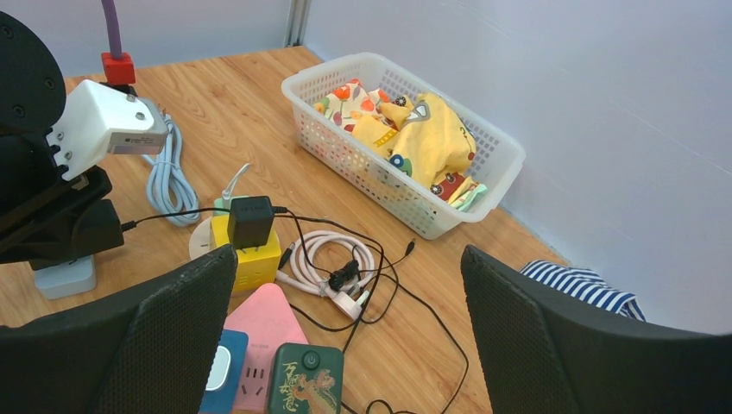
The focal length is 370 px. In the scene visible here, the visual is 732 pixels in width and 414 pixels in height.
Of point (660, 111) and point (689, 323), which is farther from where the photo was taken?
point (689, 323)

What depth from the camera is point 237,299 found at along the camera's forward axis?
1.336 feet

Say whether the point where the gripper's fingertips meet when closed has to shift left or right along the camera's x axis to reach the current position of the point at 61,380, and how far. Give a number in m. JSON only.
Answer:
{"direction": "left", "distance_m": 0.046}

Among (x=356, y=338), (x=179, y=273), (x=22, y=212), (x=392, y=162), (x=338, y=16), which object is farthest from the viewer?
(x=338, y=16)

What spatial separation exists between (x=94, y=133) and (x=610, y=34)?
59.8 centimetres

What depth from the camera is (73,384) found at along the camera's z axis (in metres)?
0.066

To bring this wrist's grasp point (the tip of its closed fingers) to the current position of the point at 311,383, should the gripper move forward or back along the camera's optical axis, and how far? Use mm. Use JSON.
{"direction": "forward", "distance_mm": 142}

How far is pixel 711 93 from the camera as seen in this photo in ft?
1.476

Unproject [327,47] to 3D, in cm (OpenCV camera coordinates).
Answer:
(-8.0, -36.2, 85.0)

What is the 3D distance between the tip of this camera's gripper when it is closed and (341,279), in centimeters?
28.5

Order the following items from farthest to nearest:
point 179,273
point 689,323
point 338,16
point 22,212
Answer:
point 338,16, point 689,323, point 22,212, point 179,273

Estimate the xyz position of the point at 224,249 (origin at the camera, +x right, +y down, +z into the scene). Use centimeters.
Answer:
(-5.2, 1.7, 14.0)

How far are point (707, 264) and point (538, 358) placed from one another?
2.045ft

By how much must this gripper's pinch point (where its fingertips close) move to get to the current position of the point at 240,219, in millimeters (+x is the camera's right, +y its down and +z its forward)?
(-100, -7, 173)

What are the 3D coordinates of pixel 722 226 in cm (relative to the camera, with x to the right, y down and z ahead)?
(47.9, 2.9, 49.0)

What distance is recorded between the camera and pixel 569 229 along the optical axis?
0.630 meters

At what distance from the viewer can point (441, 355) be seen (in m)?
0.442

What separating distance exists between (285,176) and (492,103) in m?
0.373

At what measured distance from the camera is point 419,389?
0.407m

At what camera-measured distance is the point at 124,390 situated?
0.080m

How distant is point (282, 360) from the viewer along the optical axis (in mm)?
294

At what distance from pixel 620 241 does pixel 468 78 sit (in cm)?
36.6

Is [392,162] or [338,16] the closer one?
[392,162]

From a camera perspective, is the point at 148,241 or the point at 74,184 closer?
the point at 74,184

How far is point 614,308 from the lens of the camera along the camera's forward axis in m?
0.439

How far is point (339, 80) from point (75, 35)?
0.425 m

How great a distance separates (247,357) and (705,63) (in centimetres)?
61.4
